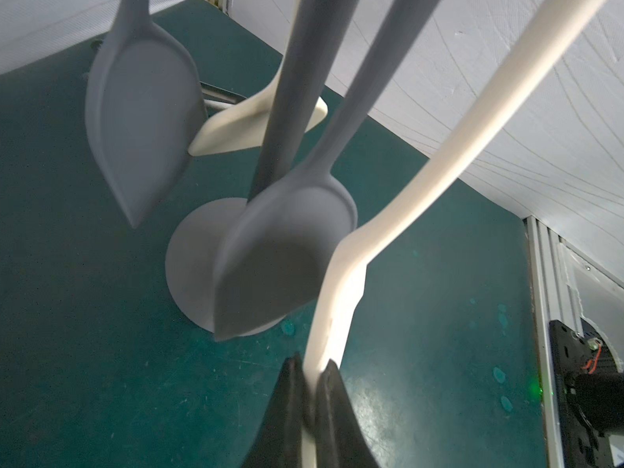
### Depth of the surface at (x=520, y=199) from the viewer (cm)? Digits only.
51.4

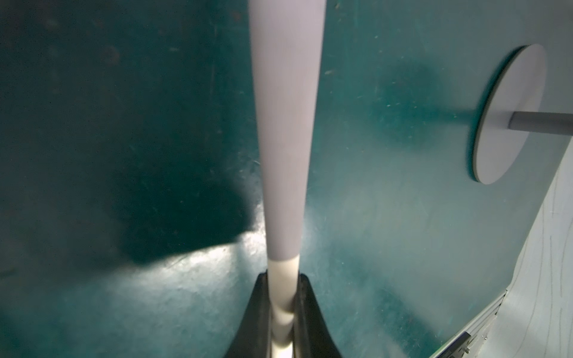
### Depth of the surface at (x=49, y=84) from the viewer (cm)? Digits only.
6.1

